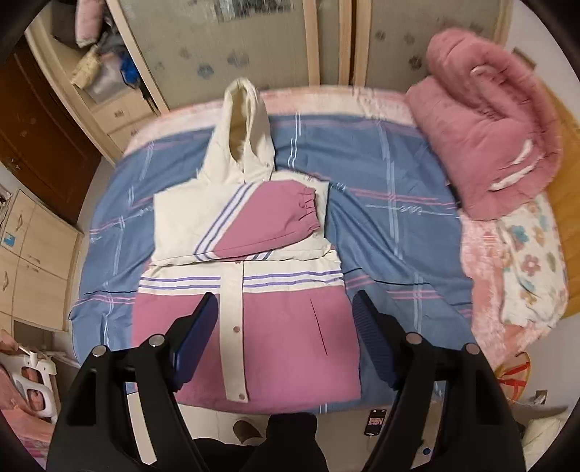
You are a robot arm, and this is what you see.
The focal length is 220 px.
Where in the image do you see the snap strip, and how far from the camera (in mm)? Answer: (232, 326), 459mm
